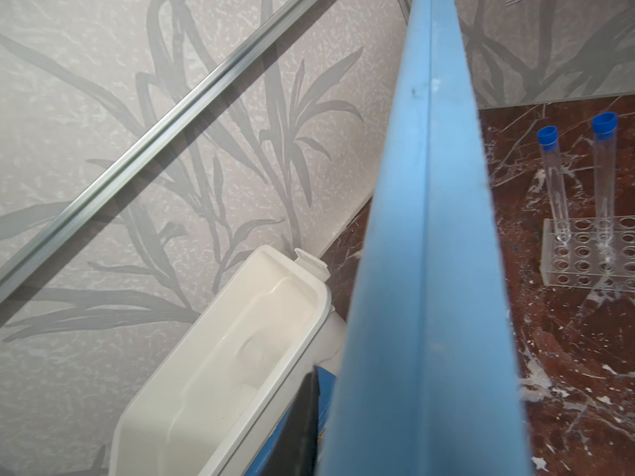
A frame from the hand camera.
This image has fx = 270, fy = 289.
> camera to the spot at (x=177, y=442) longer than camera to the spot at (x=316, y=180)?
no
> Under 100 cm from the camera, the spot at (x=200, y=370)?
yes
> Is the camera closer to the spot at (x=171, y=360) than to the spot at (x=591, y=332)?
no
> The spot at (x=171, y=360) and the spot at (x=316, y=180): distance (centimetres)?
43.4 cm
> Farther one, the spot at (x=592, y=416) or the spot at (x=210, y=331)?
the spot at (x=210, y=331)
> Could you work out the distance between the spot at (x=177, y=442) and the spot at (x=200, y=370) (centimetres)?
9.8 cm
> Distance between the spot at (x=592, y=416) and the spot at (x=210, y=331) please
[centimetres]
48.9 cm
